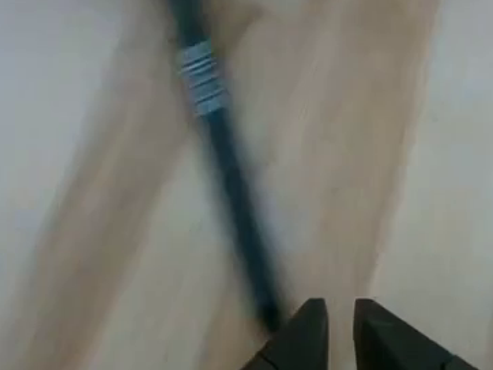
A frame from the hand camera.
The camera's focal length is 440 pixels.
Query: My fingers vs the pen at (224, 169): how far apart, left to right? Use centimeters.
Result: Left 3.2 cm.
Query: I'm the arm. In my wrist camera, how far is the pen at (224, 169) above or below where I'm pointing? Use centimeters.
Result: Up 3.3 cm.
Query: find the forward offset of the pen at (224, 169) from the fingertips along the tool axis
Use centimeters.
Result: 2.4 cm.
